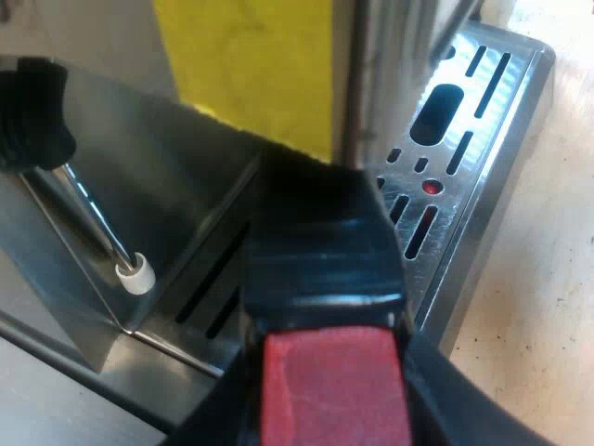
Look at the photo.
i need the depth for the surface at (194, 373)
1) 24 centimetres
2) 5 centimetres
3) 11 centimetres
1) 24 centimetres
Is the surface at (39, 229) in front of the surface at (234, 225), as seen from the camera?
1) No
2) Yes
2) Yes
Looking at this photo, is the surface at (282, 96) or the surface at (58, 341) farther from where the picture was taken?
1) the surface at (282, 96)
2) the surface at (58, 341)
2) the surface at (58, 341)
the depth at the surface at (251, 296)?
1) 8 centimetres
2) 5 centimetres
1) 8 centimetres
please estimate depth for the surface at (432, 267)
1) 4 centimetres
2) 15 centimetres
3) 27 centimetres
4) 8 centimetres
3) 27 centimetres
